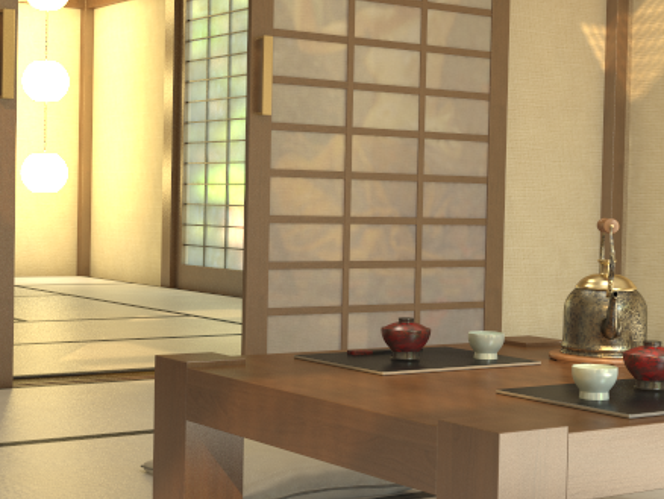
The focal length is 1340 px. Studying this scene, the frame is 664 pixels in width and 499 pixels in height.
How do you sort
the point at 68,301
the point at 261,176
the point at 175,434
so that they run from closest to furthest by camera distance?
1. the point at 175,434
2. the point at 261,176
3. the point at 68,301

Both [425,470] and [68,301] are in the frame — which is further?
[68,301]

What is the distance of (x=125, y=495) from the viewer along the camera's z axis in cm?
297

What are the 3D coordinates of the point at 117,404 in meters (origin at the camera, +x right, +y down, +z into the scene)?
(-0.68, 0.49, 4.28)

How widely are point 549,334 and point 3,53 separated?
2.93m

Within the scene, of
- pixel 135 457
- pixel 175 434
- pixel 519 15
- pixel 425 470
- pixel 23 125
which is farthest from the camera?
pixel 23 125

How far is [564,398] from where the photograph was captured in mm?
2191

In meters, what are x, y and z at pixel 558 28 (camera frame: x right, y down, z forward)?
(1.04, -1.02, 6.20)

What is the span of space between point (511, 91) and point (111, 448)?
313 centimetres

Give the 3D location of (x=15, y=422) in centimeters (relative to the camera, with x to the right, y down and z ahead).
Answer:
(-92, 50, 389)

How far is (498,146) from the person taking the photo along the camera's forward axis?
19.2 feet

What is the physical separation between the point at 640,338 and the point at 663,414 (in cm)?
69

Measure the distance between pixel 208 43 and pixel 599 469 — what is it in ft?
26.3

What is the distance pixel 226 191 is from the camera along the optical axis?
9.43 meters

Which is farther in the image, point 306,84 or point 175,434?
point 306,84

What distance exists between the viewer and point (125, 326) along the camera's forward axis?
22.5 feet

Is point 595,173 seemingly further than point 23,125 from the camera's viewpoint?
No

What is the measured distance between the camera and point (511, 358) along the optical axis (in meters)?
2.74

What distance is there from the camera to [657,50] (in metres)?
6.25

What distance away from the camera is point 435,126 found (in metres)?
5.67

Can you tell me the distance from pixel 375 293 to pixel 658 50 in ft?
6.15

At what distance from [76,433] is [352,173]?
2040 millimetres

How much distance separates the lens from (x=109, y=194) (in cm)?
1092
